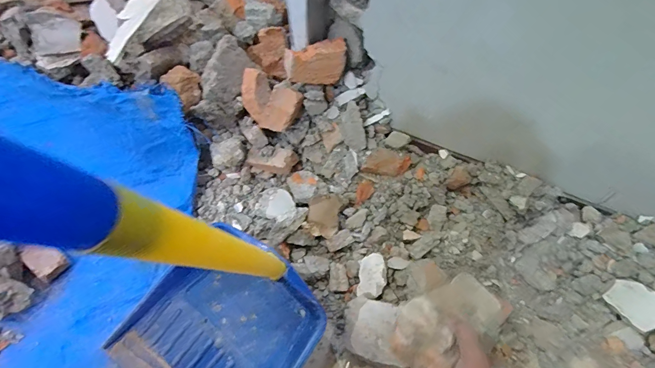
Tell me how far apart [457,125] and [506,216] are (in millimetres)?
182

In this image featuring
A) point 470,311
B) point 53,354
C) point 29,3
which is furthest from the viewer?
point 29,3

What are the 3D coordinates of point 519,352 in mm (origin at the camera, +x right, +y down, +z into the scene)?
(313, 274, 572)

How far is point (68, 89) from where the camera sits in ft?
2.351

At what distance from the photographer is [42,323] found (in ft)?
1.917

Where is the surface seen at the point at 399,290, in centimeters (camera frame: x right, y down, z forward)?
(12.5, 18.3, 60.6)

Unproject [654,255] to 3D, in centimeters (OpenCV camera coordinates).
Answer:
(51.8, 11.4, 55.7)

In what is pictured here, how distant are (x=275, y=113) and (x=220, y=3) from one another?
0.286m

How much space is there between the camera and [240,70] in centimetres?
62.2

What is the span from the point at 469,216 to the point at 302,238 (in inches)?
12.06

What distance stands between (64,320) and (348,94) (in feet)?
2.012

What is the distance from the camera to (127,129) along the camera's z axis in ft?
2.144

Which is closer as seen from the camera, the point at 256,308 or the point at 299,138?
the point at 256,308

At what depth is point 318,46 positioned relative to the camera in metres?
0.585

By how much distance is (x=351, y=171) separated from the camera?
2.057ft

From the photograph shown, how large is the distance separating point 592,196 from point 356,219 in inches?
15.39

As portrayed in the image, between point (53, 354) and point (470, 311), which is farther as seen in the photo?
point (53, 354)

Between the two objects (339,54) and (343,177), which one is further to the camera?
(343,177)

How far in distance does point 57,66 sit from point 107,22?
0.137 metres

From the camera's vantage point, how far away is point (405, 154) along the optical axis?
0.641m

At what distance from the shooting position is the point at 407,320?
1.453ft

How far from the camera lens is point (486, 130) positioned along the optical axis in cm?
60.4

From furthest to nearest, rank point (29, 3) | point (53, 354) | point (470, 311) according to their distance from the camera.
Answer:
point (29, 3) > point (53, 354) > point (470, 311)
